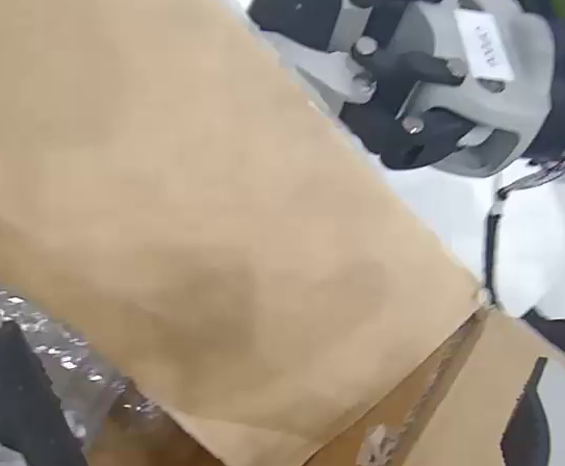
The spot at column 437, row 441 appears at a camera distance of 15 centimetres.
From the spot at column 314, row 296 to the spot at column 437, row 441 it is 7 centimetres.
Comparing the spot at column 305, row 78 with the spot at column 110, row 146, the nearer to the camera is the spot at column 110, row 146.
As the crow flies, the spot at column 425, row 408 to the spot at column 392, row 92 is 12 centimetres.
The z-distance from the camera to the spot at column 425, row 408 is 16 centimetres.
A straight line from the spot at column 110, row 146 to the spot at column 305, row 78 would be 8 centimetres long.
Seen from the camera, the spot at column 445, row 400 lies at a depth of 16 centimetres.
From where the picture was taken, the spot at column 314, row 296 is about 18 centimetres away.
